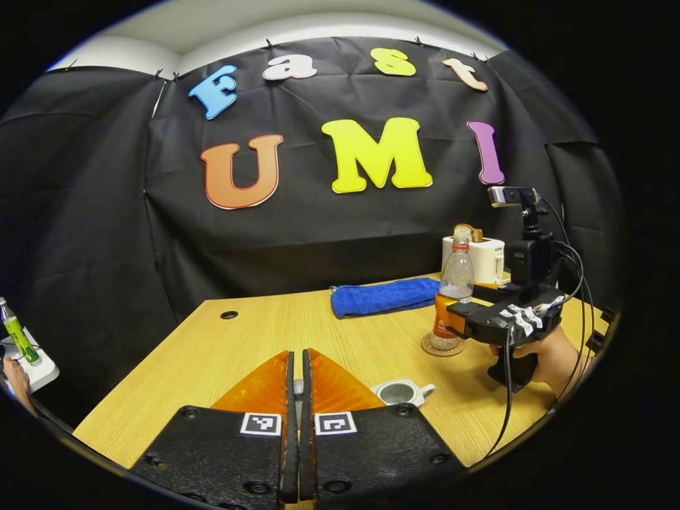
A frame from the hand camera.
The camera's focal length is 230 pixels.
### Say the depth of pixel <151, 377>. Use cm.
23.8 cm

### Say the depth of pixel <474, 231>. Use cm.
60.9 cm

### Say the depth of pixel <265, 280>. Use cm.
72.0 cm

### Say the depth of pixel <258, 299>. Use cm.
68.9 cm

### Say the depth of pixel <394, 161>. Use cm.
69.0 cm

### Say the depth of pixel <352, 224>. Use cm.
70.7 cm

